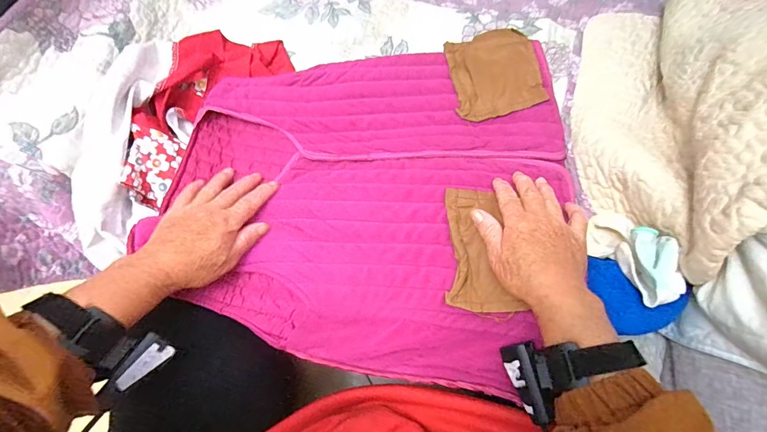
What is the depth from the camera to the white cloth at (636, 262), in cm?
37.3
